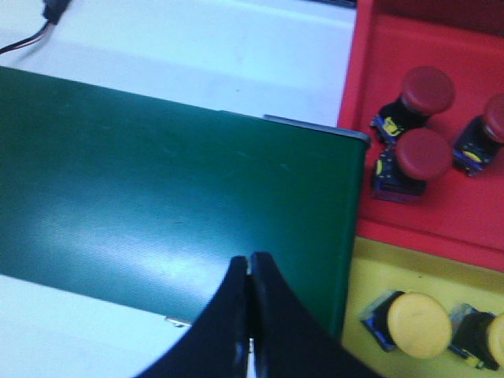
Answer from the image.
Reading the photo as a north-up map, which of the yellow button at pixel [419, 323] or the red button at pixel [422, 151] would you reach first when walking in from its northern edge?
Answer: the red button
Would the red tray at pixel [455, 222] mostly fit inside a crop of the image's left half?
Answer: no
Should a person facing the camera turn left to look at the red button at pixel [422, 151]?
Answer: yes
